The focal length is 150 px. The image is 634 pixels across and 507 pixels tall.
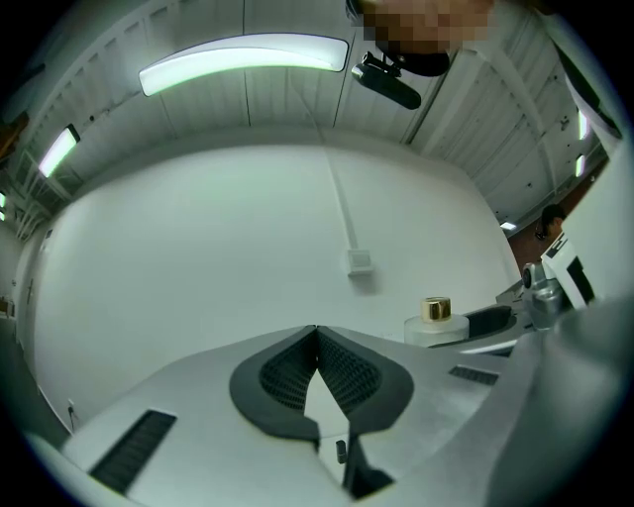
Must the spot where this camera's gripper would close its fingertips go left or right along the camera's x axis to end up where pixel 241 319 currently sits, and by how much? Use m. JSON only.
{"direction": "left", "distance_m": 0.249}

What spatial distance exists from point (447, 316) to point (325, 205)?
622 mm

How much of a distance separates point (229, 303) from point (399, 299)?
609 mm

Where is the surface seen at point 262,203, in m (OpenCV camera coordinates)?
(-0.245, -0.220, 0.616)

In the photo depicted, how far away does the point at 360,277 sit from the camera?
53.4cm

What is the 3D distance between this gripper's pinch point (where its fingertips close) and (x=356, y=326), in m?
0.414

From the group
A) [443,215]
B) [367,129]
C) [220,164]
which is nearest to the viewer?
[220,164]

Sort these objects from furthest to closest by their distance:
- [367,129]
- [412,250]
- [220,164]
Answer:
[367,129] → [220,164] → [412,250]

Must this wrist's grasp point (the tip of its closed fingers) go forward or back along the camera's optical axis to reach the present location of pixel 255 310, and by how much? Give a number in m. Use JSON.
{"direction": "forward", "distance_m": 0.327}

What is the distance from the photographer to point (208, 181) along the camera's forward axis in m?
0.636

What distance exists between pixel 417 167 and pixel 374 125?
58.9cm

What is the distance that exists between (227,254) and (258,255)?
0.117 m

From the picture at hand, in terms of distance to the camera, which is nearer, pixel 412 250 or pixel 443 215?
pixel 412 250

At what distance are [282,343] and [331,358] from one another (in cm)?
3.2

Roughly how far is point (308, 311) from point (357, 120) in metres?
1.579

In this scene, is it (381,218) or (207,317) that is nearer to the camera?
(207,317)

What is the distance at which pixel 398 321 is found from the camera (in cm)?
48.4

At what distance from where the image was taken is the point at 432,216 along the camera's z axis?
0.768 meters

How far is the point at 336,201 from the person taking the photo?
679 millimetres

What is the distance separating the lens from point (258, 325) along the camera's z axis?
1.377ft

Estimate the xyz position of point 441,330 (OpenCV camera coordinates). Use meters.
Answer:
(0.106, 0.066, 0.098)

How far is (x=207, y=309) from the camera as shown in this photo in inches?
16.16

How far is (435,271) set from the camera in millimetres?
601

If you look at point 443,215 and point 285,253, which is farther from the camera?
point 443,215

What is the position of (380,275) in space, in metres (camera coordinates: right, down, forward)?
(0.244, 0.087, 0.549)

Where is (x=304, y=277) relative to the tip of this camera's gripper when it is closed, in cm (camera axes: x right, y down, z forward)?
(-5.3, 3.0, 39.6)

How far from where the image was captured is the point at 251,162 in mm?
731
